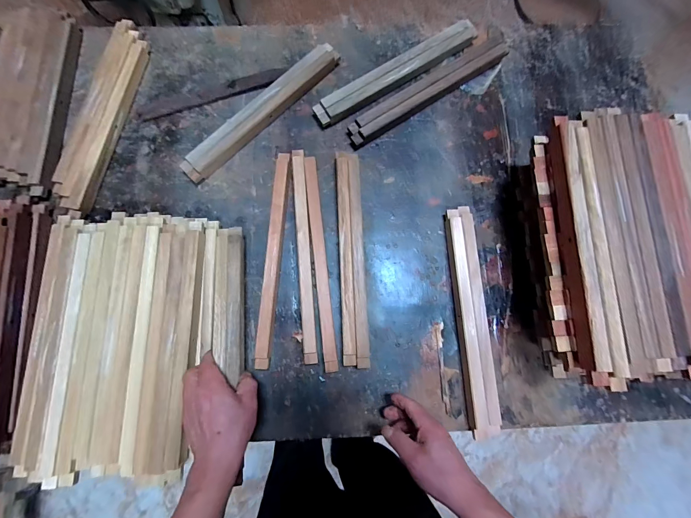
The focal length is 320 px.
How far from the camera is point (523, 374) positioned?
0.51 meters

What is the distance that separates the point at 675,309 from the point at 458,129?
422 mm

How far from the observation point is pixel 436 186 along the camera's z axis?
57.9 centimetres

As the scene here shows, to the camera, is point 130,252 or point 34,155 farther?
point 34,155

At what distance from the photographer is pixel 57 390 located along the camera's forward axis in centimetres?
43.5

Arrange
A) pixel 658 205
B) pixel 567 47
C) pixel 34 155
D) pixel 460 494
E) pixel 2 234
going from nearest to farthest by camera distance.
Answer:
1. pixel 460 494
2. pixel 658 205
3. pixel 2 234
4. pixel 34 155
5. pixel 567 47

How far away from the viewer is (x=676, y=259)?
0.41m

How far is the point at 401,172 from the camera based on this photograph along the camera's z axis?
22.99 inches

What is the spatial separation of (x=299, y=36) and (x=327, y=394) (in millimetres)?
678

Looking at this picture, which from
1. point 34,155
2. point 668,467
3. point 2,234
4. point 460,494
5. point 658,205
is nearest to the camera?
point 460,494

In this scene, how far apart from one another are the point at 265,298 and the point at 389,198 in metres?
0.28

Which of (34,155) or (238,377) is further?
(34,155)

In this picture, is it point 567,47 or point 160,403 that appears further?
point 567,47

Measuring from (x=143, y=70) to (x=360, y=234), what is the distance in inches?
20.95

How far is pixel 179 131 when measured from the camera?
593 millimetres

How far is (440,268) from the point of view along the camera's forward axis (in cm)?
54.8

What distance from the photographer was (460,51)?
0.63 meters

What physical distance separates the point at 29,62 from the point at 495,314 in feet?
3.16

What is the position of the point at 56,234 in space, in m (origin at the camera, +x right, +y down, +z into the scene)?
(-0.439, -0.038, 0.480)

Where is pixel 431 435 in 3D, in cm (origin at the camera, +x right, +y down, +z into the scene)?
(10.5, 21.6, 38.9)

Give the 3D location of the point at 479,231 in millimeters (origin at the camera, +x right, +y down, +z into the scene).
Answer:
(238, -50, 564)

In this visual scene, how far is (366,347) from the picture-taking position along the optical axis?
0.49 meters

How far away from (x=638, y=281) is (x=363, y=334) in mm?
367
